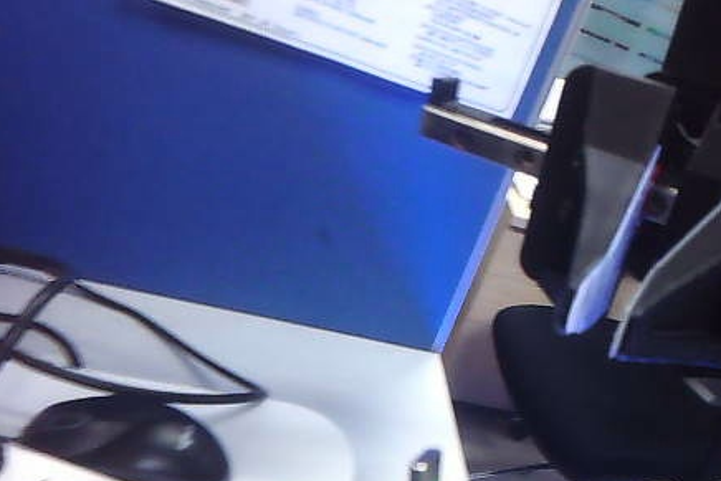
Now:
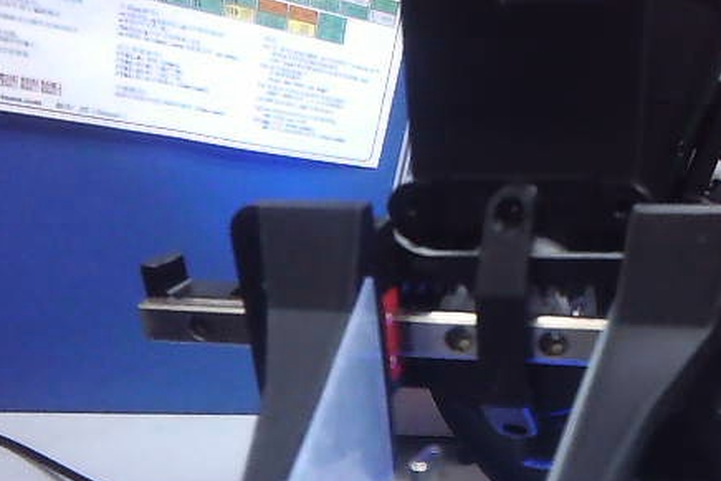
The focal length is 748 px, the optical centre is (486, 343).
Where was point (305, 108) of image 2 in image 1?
[457, 52]
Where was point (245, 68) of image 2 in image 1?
[411, 6]
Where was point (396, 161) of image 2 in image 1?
[529, 113]
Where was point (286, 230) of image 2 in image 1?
moved
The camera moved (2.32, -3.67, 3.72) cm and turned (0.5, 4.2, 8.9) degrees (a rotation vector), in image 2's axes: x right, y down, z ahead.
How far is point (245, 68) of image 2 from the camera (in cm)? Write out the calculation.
Same point in image 1: (411, 6)
Lens distortion: small
Corrected for the turn = (411, 6) rotated by (-0.5, -4.2, -8.9) degrees = (304, 30)
Shift in x = 304 - 245 = 59 px
Pixels from centre = 304 - 486 = -182 px
Depth = (focal length * move right - pixels from centre * move ahead) / shift = (748 * 2.32 - (-182) * 3.72) / 59 = (1735.36 - (-677.04)) / 59 = 2412.4 / 59 = 40.9 cm
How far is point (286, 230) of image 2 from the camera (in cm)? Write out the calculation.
Same point in image 1: it moved, so can't triangulate
Depth by eye ~ 13.9 cm
